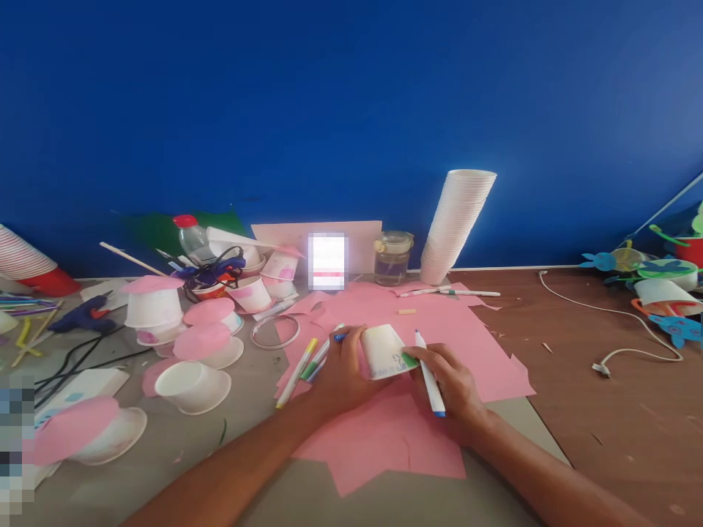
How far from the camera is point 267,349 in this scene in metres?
0.391

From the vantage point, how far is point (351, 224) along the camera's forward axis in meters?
0.468

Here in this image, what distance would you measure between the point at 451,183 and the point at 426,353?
327mm

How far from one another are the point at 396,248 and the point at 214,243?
336 millimetres

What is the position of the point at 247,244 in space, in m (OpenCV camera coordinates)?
(-0.205, -0.048, 0.458)

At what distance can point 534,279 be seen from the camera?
0.542 metres

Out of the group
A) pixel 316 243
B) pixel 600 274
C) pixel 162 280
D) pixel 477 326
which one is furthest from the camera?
pixel 600 274

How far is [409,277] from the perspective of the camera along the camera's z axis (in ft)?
1.836

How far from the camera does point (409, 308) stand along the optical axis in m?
0.454

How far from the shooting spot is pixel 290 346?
1.287 ft

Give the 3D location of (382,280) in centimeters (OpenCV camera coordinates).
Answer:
(7.1, 5.1, 53.0)

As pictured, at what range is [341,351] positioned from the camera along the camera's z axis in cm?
30.6

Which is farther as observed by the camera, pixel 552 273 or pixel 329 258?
pixel 552 273

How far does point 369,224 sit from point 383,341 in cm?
29.1

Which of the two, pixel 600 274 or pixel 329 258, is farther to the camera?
pixel 600 274

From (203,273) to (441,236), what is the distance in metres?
0.422

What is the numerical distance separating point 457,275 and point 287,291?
15.64 inches

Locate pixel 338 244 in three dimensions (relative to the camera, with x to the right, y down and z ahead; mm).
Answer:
(-26, -53, 484)

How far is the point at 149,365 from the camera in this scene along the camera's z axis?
1.222 ft

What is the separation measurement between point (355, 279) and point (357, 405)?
1.063 ft

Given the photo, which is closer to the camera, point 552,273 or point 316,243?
point 316,243

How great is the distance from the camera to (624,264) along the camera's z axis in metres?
0.530

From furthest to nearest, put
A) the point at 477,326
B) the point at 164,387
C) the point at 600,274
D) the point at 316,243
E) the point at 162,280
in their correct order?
the point at 600,274 → the point at 316,243 → the point at 477,326 → the point at 162,280 → the point at 164,387
